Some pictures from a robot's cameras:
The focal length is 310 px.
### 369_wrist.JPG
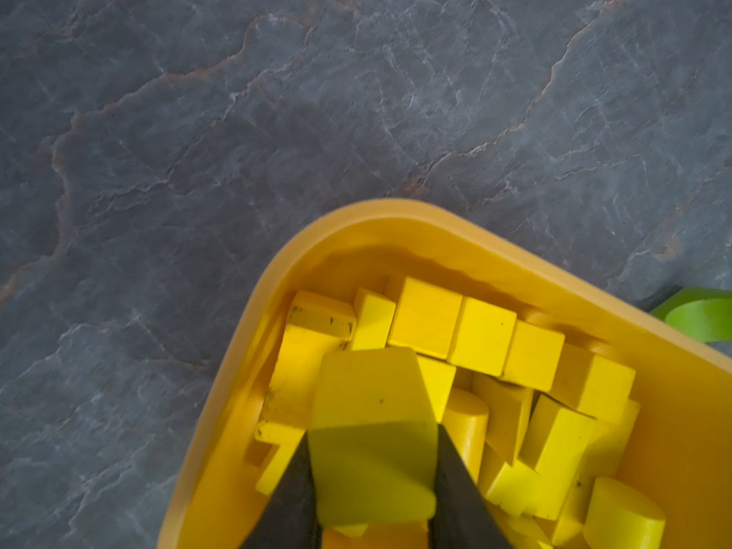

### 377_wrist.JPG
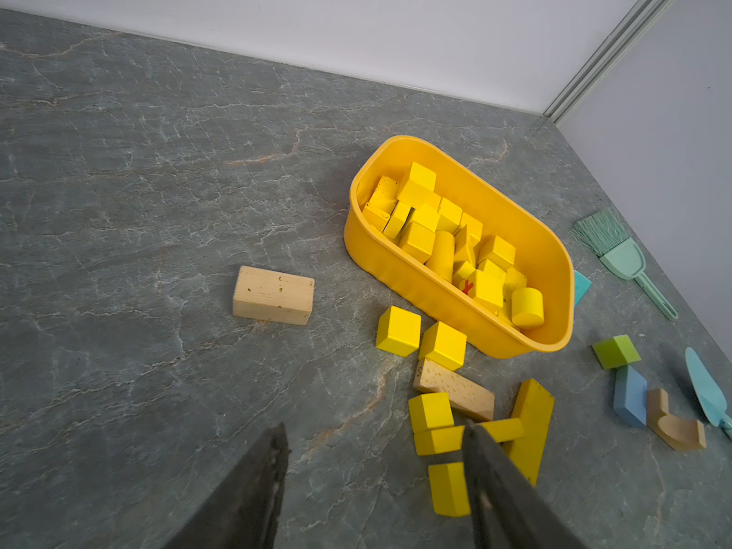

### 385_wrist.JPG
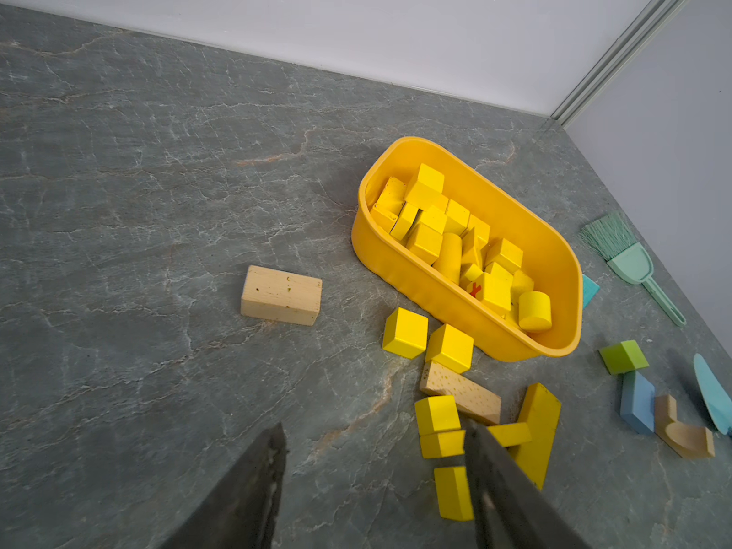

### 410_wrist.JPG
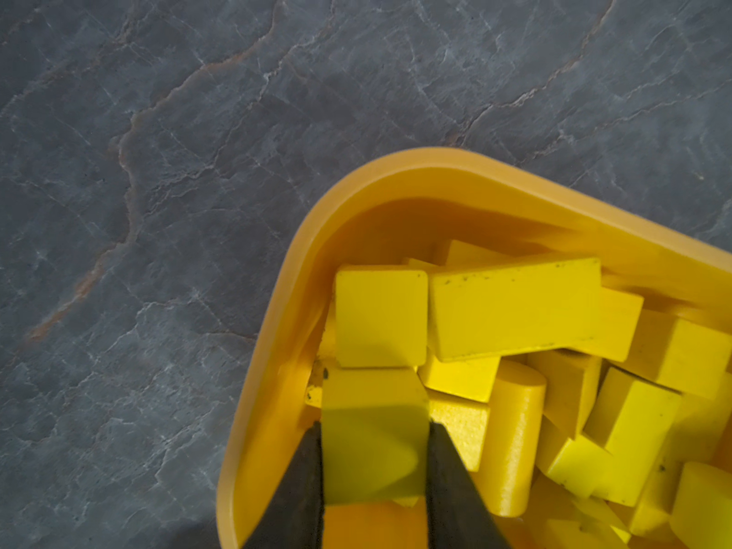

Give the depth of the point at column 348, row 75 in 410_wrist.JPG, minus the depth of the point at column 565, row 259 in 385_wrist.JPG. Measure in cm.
-19.5 cm
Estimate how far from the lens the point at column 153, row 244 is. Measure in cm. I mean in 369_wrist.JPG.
14.7 cm
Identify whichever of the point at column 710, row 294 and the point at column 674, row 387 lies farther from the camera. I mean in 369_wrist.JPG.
the point at column 710, row 294
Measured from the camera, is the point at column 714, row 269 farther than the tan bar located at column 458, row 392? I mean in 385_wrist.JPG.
yes
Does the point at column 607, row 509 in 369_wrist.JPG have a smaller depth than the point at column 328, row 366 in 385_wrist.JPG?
yes
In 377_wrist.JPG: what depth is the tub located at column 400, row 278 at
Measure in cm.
29.0 cm
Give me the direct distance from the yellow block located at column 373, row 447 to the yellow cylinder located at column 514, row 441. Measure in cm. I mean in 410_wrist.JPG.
9.0 cm
